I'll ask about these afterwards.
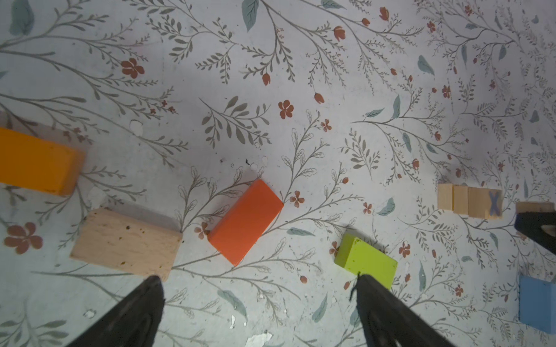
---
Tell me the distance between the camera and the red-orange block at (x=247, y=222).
about 16.1 cm

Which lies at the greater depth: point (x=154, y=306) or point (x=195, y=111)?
point (x=195, y=111)

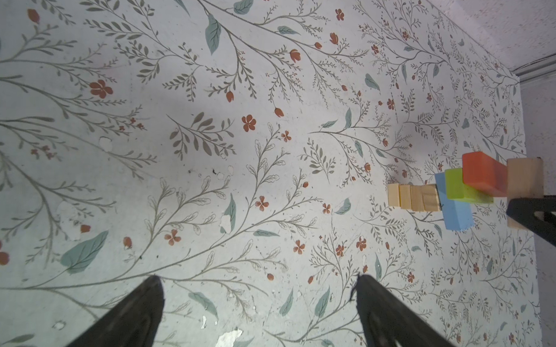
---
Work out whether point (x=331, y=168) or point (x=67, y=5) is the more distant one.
point (x=331, y=168)

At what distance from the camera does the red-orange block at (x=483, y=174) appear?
about 20.9 cm

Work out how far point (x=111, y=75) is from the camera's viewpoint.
about 16.0 cm

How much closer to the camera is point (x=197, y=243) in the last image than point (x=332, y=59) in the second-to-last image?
3.8 cm

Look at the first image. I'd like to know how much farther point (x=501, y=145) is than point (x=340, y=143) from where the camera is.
about 11.0 cm

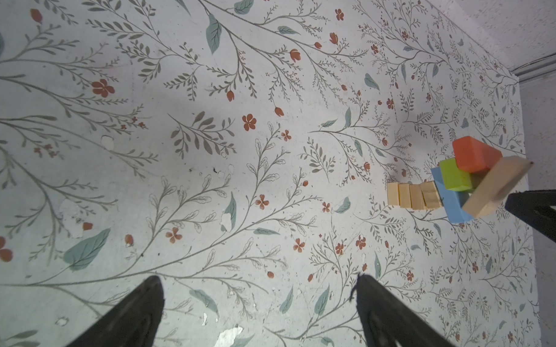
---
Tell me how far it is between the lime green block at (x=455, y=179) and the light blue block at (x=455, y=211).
about 3.6 cm

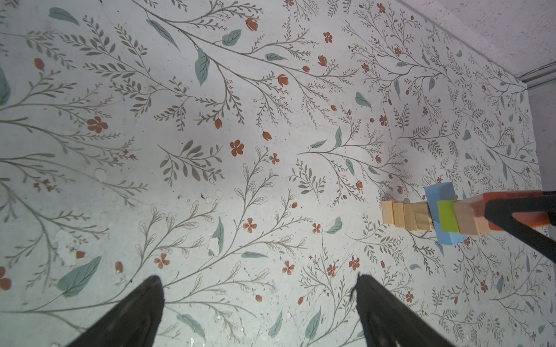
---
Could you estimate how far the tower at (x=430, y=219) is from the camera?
about 24.8 cm

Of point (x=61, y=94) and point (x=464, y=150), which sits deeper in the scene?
point (x=464, y=150)

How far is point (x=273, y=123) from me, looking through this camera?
about 24.7 cm

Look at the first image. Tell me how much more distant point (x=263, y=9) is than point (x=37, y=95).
about 6.6 cm

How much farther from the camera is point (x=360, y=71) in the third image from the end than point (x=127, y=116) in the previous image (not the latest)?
13.8 cm

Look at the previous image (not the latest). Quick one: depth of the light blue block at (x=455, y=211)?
about 23.8 cm

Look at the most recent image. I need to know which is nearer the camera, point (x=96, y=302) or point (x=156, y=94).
point (x=96, y=302)

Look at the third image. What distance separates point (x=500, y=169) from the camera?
about 20.7 cm

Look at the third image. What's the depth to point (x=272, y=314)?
about 20.8 cm

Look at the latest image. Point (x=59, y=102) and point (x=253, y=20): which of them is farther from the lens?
point (x=253, y=20)

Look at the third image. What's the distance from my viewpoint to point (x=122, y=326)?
about 6.6 cm

